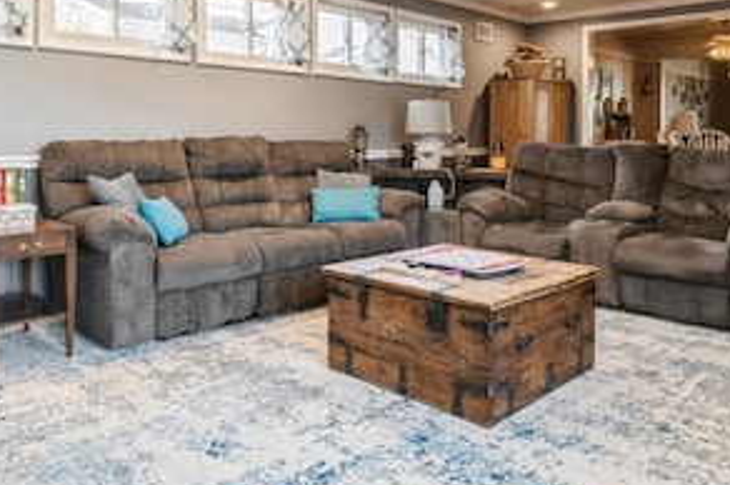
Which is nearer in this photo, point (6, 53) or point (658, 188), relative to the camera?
point (6, 53)

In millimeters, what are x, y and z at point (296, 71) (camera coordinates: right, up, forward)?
(-534, 1359, 5383)

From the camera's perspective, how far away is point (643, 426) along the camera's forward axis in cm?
271

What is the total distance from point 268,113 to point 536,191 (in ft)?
6.84

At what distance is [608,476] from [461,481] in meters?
0.48

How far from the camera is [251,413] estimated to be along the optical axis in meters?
2.84

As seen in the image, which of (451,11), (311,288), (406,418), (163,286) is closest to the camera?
(406,418)

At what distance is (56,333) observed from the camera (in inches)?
152

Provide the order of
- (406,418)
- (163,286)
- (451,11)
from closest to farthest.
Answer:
(406,418), (163,286), (451,11)

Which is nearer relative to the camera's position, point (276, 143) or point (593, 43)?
point (276, 143)

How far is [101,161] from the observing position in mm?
4091

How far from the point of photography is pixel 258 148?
4.82 meters

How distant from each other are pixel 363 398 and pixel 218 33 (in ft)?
10.0

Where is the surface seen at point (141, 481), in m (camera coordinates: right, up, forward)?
(-0.70, -0.73, 2.37)

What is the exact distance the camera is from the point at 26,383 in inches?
125

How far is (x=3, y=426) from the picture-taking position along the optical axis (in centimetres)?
276

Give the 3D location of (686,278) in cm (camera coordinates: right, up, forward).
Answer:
(179, -18, 393)

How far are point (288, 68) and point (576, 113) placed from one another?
11.7 ft

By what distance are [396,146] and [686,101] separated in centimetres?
669

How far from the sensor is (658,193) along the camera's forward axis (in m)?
4.70

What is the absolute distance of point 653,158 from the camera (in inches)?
185

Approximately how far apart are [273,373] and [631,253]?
222 cm

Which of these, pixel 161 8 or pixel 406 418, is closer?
pixel 406 418
